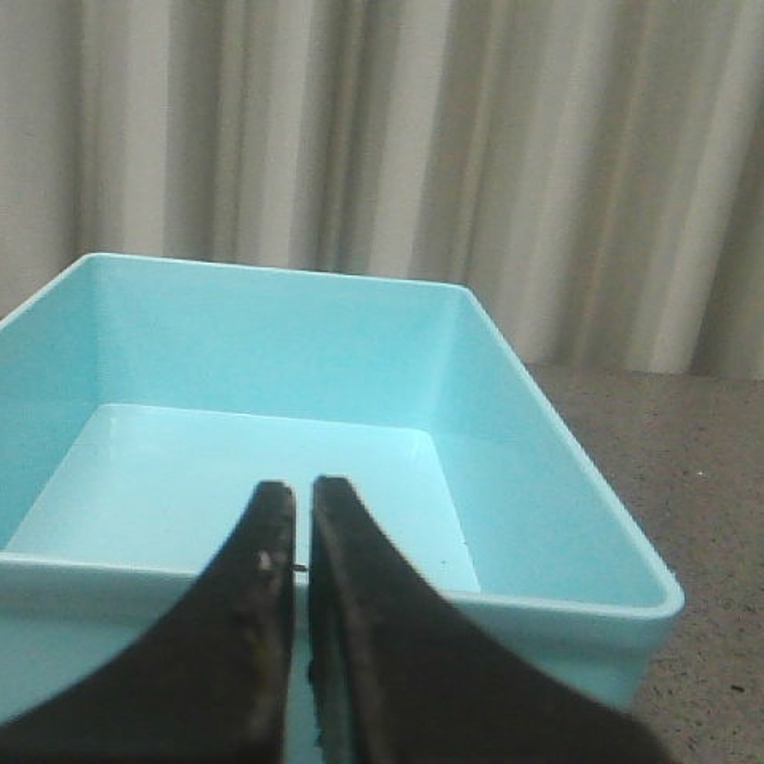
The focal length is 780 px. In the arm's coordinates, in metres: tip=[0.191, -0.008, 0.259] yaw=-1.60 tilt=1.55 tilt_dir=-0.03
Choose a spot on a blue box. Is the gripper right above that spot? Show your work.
Blue box: at (271, 366)
Spot straight below the gripper: below the image
Gap right in the image ≈ 0.004 m
Gap up in the image ≈ 0.369 m
Image right, in the arm's axes = (cos(yaw), sin(yaw)) = (cos(-1.60), sin(-1.60)) = (-0.029, -1.000)
Image up, in the arm's axes = (-sin(yaw), cos(yaw)) = (1.000, -0.029)
Move = gap right × image right + gap up × image up = 0.004 × (-0.029, -1.000) + 0.369 × (1.000, -0.029) = (0.369, -0.015) m
New position = tip + move = (0.191, -0.008) + (0.369, -0.015) = (0.560, -0.023) m
Distance to move = √(0.369² + (-0.015)²) = 0.369 m
Lined up (within 0.02 m)? 0.369 ≥ 0.02, so no
